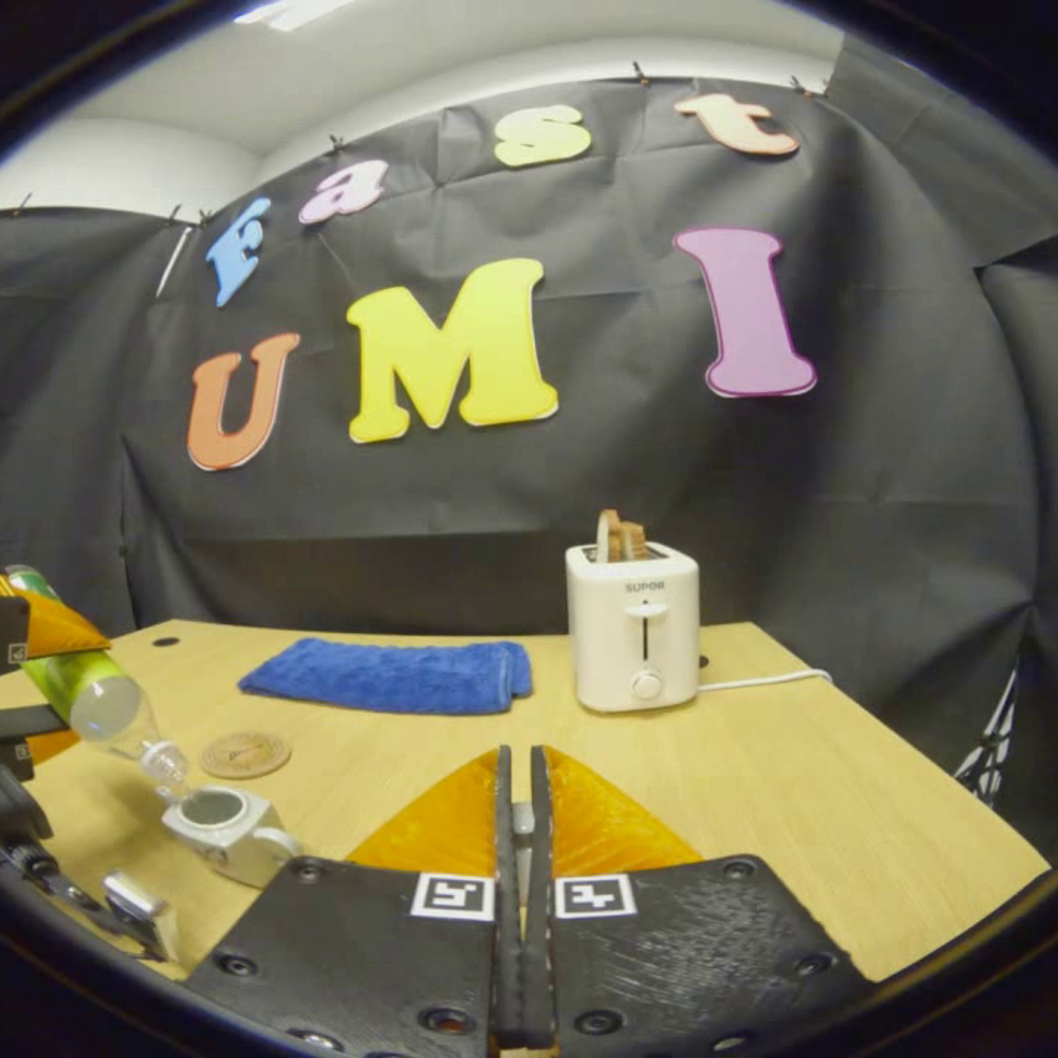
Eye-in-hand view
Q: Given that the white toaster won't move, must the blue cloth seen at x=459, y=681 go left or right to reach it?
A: Right.
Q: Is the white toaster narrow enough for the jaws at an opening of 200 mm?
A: Yes.
